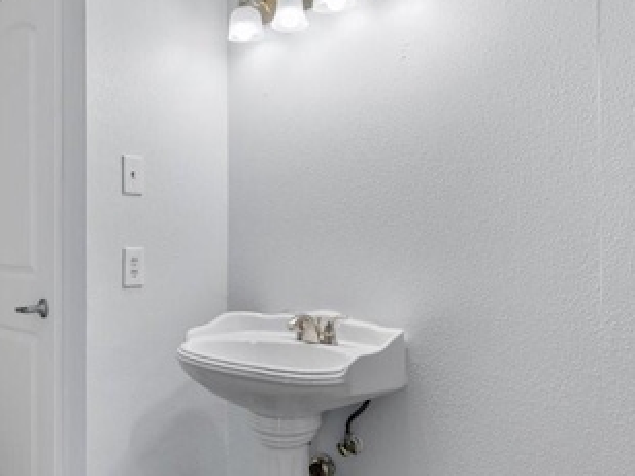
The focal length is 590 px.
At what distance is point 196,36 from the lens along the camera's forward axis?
1.98 m

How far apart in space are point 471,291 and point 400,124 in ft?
1.61

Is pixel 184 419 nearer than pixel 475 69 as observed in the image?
No

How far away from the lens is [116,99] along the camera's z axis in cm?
171

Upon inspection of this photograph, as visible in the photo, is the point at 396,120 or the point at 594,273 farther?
the point at 396,120

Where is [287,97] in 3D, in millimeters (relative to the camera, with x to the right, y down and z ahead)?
(-105, -455, 1908)

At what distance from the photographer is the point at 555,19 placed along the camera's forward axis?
1449 mm

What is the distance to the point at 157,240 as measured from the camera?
1839mm

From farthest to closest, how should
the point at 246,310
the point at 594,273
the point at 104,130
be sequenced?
the point at 246,310 → the point at 104,130 → the point at 594,273

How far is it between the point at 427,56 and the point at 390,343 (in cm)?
77

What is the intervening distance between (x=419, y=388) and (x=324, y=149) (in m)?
0.75

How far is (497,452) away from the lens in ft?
5.04

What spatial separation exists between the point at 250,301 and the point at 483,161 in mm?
908

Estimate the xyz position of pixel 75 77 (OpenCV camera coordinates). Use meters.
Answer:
(-0.72, -0.48, 1.67)

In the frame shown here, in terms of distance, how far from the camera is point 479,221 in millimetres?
1560

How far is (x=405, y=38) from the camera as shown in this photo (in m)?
1.67

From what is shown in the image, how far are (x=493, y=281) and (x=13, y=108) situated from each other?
5.31 ft

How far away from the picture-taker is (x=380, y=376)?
1.53 meters

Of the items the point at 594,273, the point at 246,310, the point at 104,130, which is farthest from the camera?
the point at 246,310

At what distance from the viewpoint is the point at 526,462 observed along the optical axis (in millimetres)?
1498

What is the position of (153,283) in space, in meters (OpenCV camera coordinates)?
(-0.53, 0.14, 1.83)

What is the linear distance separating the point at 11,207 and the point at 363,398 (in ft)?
4.39

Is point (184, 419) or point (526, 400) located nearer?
point (526, 400)
